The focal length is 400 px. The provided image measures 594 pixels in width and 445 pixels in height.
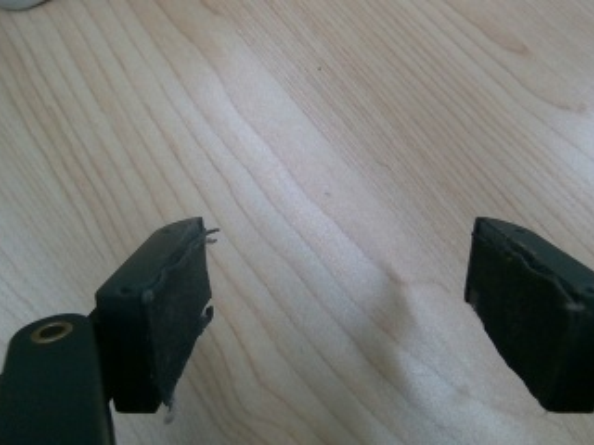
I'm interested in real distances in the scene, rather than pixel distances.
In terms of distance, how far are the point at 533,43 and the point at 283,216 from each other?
132 mm

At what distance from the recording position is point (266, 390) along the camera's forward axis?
12.5cm

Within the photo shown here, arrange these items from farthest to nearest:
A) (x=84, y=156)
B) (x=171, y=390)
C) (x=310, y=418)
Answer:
(x=84, y=156) > (x=310, y=418) > (x=171, y=390)

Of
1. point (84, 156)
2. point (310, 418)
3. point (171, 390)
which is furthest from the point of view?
point (84, 156)

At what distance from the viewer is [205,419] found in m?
0.121

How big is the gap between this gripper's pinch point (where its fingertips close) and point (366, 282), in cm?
3.0

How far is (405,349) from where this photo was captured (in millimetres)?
130

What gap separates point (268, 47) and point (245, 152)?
0.047m

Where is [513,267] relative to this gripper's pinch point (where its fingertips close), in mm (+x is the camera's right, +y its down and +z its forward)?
(33, 3, -30)

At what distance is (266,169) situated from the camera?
0.146 m

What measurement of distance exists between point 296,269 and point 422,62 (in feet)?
0.327

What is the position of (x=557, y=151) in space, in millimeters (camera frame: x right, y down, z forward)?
(102, -28, 154)

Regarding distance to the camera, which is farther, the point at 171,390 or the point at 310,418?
the point at 310,418

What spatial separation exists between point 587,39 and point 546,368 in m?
0.165

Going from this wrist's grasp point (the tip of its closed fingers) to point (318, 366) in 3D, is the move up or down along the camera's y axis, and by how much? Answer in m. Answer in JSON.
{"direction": "down", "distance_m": 0.039}

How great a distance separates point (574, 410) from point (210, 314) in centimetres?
9.7

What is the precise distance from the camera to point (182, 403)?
12.3 cm

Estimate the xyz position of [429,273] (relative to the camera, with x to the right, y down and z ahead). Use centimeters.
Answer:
(4.6, 1.8, 13.8)

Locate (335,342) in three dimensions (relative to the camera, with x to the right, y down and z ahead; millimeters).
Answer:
(12, 39, 130)

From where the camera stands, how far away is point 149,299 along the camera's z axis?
0.216ft

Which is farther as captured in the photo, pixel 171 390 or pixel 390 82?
pixel 390 82

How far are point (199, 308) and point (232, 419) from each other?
2.00 inches

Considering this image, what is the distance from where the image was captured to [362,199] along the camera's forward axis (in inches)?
5.69

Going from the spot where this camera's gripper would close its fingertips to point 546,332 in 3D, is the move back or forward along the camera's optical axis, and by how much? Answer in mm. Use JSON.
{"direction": "back", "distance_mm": 40}

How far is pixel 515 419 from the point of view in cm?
12.6

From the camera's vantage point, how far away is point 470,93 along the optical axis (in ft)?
0.523
